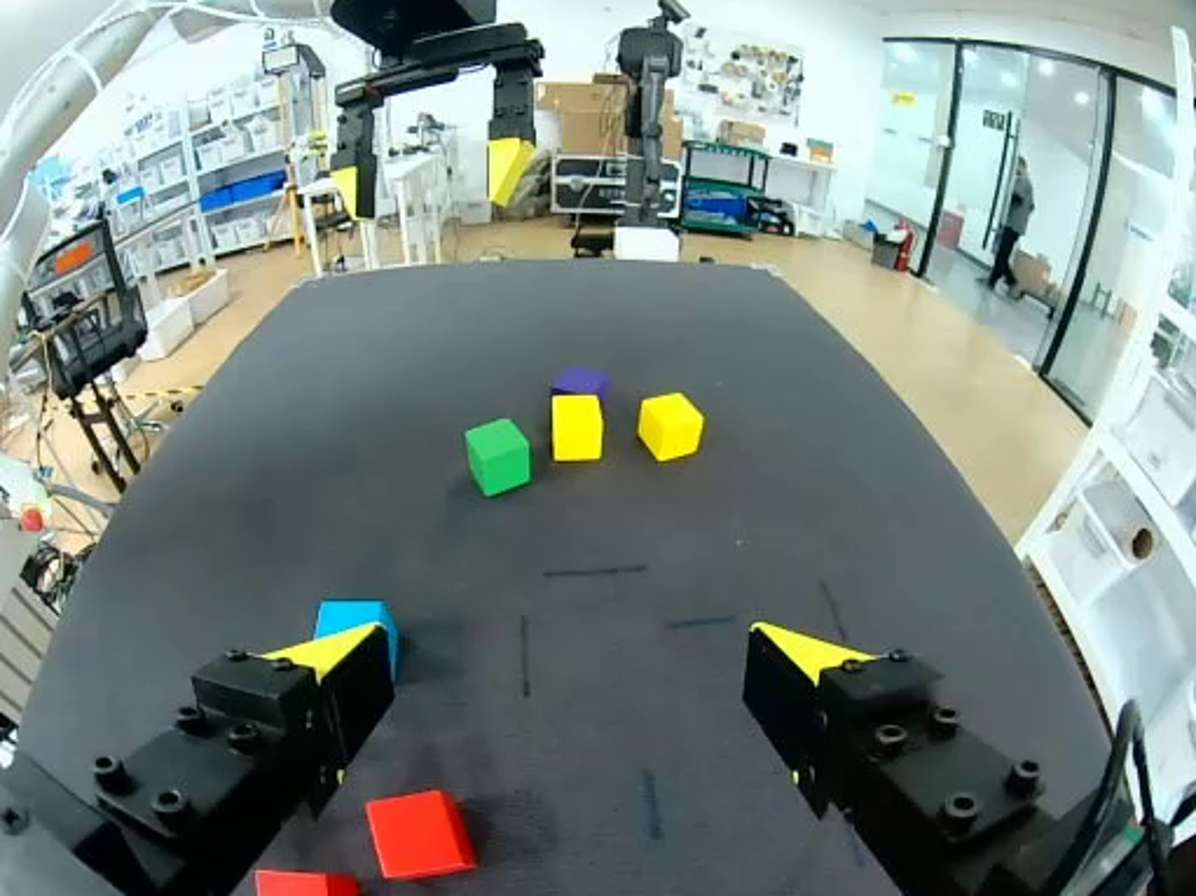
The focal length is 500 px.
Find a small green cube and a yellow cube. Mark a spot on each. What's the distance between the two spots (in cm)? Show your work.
Small green cube: at (495, 445), depth ≈ 28.5 cm
Yellow cube: at (672, 422), depth ≈ 30.8 cm
Gap across the image ≈ 10.8 cm
Depth gap = 30.8 − 28.5 = 2.3 cm
Total distance = √(gap across the image² + depth gap²) = √(10.8² + 2.3²) = 11.0 cm
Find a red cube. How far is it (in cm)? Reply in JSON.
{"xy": [417, 826], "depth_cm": 12.7}
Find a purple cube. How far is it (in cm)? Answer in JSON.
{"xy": [574, 382], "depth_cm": 33.9}
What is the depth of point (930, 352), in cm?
220.0
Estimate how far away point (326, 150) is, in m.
1.798
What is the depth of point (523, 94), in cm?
21.7
